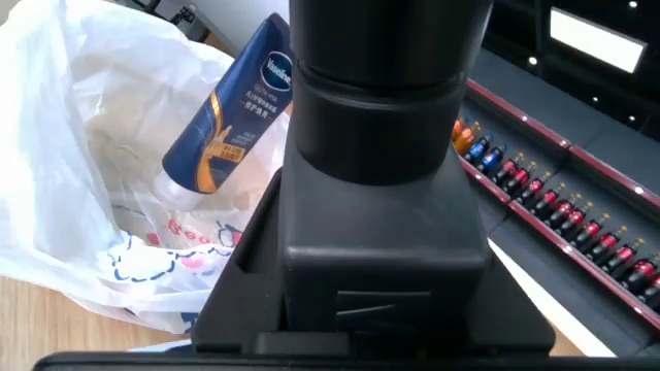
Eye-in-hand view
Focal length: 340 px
**The spot at column 36, row 258 or the spot at column 572, row 266, which one's closer? Tell me briefly.**
Should be the spot at column 36, row 258.

**For the spot at column 524, row 191 and the spot at column 18, row 306, which is farther from the camera? Tell me briefly.**
It would be the spot at column 524, row 191.

**What's the depth of the spot at column 483, row 116 in this frame? Tell me briefly.**
226.1 cm.

**Find the depth of the spot at column 242, row 191. Tell me briefly.**
The depth is 41.8 cm.

**Estimate, in the real 3D scene, the distance from the spot at column 18, row 306 to the spot at column 36, row 258. Tell me briefly.**
About 3.4 cm apart.

**Tell me how far into the scene the spot at column 244, row 100 sits, measured from the camera. Tell me briefly.**
Its depth is about 28.7 cm.

